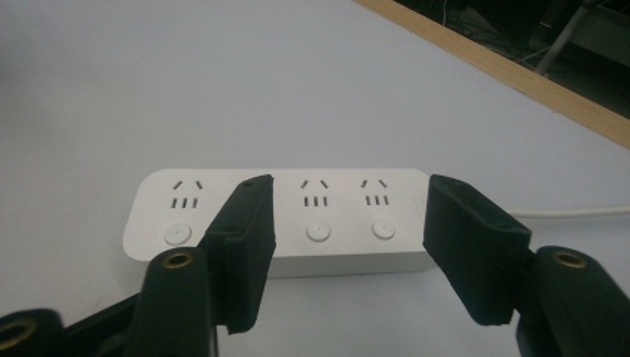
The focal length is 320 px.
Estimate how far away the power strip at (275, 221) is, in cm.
21.3
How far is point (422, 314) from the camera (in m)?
0.205
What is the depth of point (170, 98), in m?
0.308
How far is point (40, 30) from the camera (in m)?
0.356
